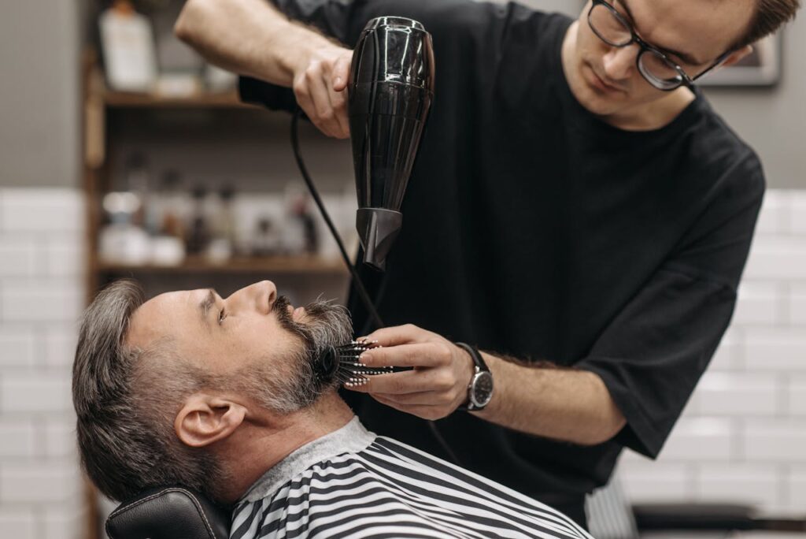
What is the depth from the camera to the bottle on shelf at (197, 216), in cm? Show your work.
Edge pixels: (197, 185), (197, 254)
Actual size parallel to the image plane ≈ 26.6 cm
Size in pixels = 254 − 185 = 69 px
Focal length ≈ 820 px
Distance from the camera = focal length × actual size / size in pixels = 820 × 26.6 / 69 = 316.1 cm
